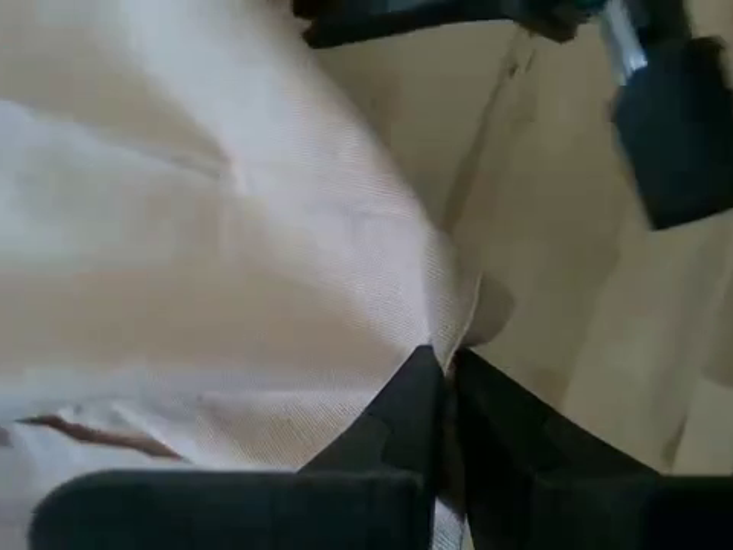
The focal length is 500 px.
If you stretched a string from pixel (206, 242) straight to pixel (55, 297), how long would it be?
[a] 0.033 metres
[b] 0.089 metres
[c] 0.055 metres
[c] 0.055 metres
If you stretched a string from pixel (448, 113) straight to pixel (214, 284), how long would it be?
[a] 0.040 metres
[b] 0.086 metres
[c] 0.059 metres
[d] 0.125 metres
[d] 0.125 metres
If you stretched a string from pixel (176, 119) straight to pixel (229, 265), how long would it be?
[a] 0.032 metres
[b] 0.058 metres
[b] 0.058 metres
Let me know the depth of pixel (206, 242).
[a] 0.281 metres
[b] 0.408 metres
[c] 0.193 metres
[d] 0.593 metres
[c] 0.193 metres
